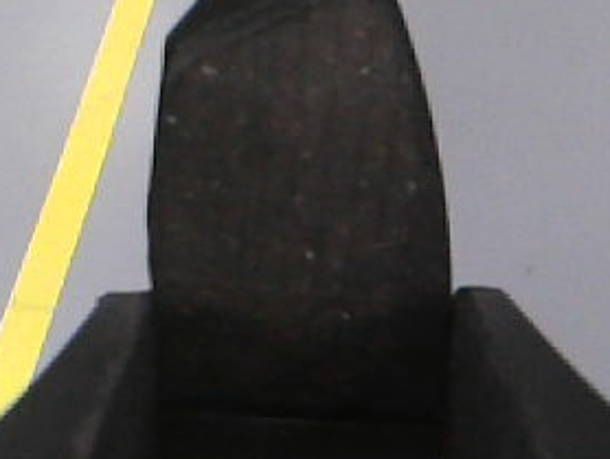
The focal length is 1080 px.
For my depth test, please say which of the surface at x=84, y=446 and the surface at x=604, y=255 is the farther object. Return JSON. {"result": "surface at x=604, y=255"}
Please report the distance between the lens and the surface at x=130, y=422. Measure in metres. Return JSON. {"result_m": 0.09}
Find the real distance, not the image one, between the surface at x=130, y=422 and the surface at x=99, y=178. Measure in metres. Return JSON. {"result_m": 1.23}
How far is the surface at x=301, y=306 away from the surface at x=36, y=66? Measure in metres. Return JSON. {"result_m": 1.34}
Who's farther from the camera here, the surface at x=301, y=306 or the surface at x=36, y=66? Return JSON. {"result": "surface at x=36, y=66"}
